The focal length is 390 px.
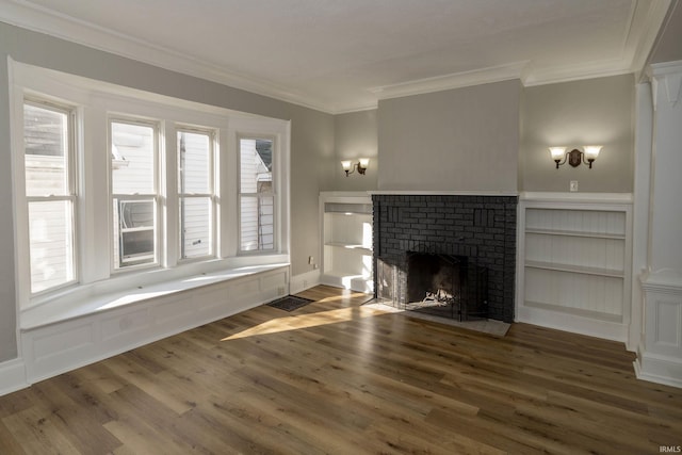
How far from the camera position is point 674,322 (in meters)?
3.07

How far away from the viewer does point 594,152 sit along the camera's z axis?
4129 mm

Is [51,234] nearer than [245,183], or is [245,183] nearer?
[51,234]

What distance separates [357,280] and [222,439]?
3.55 m

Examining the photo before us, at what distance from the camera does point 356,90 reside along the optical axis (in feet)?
16.8

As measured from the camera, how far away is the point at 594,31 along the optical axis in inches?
130

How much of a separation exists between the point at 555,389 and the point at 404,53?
3.26 m

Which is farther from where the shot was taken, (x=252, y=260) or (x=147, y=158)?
(x=252, y=260)

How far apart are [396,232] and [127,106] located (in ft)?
11.2

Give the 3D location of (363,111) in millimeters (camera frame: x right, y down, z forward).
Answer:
(351, -1780, 5945)

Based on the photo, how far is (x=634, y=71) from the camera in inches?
152

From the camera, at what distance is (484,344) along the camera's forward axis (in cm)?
387

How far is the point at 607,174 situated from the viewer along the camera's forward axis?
4168 millimetres

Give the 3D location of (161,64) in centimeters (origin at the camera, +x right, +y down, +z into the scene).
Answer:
(-178, -162, 385)

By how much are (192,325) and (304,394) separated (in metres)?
1.92

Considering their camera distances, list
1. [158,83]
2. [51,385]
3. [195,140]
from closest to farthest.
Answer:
[51,385] → [158,83] → [195,140]

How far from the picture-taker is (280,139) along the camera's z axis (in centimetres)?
543

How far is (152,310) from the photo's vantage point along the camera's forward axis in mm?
3883

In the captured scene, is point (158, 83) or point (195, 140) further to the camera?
point (195, 140)

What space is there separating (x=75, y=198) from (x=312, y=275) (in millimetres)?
3284

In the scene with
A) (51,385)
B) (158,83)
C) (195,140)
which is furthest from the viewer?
(195,140)

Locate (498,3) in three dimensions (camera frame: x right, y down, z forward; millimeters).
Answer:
(1147, -1633, 2832)

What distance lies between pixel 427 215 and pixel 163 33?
11.2 feet
